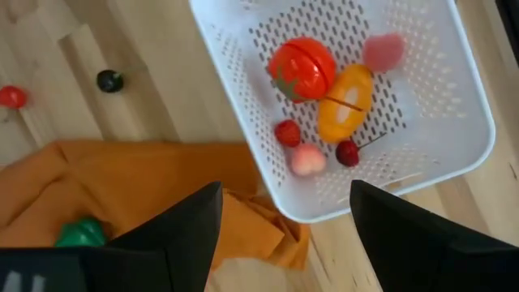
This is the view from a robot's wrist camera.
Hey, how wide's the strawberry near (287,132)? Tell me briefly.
In reality, the strawberry near (287,132) is 2.4cm wide.
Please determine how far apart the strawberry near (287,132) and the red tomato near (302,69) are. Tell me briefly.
From the strawberry near (287,132) to the red tomato near (302,69) it is 6.3cm.
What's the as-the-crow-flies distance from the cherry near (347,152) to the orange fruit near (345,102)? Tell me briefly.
The 3D distance between the cherry near (347,152) and the orange fruit near (345,102) comes to 5.0cm.
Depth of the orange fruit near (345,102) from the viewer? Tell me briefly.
The range from the camera to the orange fruit near (345,102) is 21.7cm.
